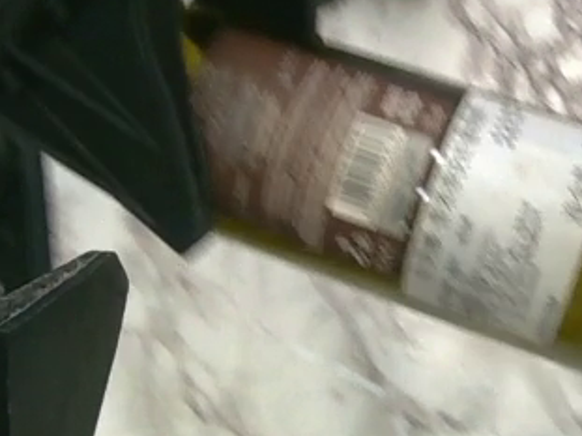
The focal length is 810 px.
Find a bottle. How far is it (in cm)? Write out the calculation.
Location: (440, 195)
Endpoints: (402, 298), (471, 92)
Span in pixels = √((471 − 402)² + (298 − 92)²) = 217 px
Actual span ≈ 6.4 cm
Depth = focal length × actual span ÷ span in pixels = 810 × 6.4 ÷ 217 = 23.9 cm
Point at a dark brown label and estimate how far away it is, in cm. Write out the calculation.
Location: (320, 130)
Endpoints: (279, 232), (335, 61)
Span in pixels = √((335 − 279)² + (232 − 61)²) = 180 px
Actual span ≈ 5.4 cm
Depth = focal length × actual span ÷ span in pixels = 810 × 5.4 ÷ 180 = 24.3 cm
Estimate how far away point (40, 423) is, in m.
0.112
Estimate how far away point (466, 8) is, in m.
0.583
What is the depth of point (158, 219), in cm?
24.4
